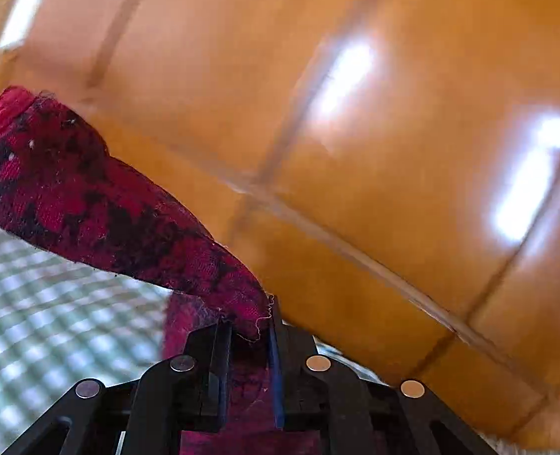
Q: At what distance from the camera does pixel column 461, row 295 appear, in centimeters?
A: 38.3cm
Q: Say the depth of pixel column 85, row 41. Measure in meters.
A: 0.413m
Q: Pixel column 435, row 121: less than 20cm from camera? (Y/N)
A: N
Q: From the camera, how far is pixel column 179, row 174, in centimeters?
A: 43.4cm
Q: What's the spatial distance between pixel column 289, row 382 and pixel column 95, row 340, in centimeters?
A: 24.9cm
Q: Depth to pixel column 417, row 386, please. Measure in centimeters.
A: 6.4cm
